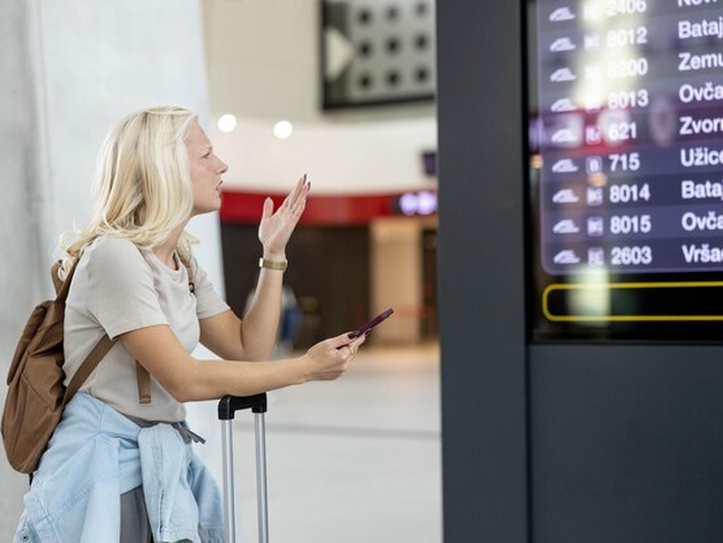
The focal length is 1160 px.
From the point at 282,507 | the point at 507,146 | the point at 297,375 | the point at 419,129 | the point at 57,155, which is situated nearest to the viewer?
the point at 297,375

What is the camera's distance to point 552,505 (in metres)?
2.80

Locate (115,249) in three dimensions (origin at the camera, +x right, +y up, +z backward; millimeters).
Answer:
(-504, 45, -2363)

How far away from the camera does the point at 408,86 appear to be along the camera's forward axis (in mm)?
17136

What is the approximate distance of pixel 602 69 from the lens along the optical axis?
2709 millimetres

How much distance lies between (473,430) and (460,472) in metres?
0.11

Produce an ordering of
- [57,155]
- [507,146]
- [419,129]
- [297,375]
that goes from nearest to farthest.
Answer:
[297,375]
[507,146]
[57,155]
[419,129]

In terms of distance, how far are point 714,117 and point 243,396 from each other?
1.21 m

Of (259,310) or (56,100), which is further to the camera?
(56,100)

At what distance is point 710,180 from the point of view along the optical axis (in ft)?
8.51

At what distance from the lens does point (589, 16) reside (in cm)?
272

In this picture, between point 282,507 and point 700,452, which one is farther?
point 282,507

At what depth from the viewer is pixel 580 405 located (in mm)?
2747

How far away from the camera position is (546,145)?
2.76 meters

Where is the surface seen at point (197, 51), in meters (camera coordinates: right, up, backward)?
(-0.60, 0.80, -4.23)

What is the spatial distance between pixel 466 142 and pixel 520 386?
1.98 ft

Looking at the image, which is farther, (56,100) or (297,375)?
(56,100)

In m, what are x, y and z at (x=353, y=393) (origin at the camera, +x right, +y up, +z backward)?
(-0.10, -1.38, -13.04)

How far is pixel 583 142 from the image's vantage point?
8.97ft

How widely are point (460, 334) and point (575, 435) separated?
0.36 m

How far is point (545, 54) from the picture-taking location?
2.76 m

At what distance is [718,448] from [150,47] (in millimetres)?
2370

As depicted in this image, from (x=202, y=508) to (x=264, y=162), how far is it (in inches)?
660
